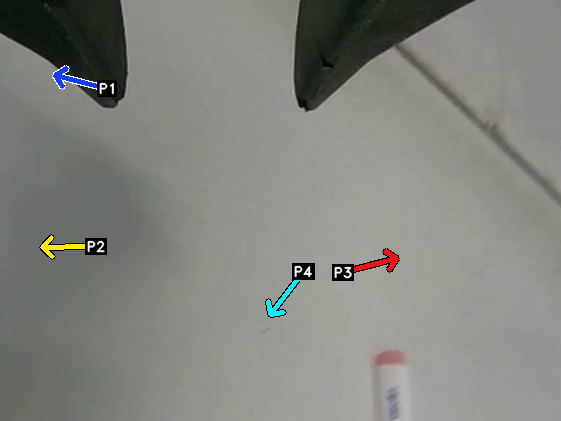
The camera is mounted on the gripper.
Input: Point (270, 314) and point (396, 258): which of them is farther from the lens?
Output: point (396, 258)
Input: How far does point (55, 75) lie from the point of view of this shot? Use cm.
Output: approximately 22.2 cm
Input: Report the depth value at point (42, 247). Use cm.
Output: approximately 19.3 cm
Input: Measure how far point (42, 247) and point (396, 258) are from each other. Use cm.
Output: approximately 18.0 cm
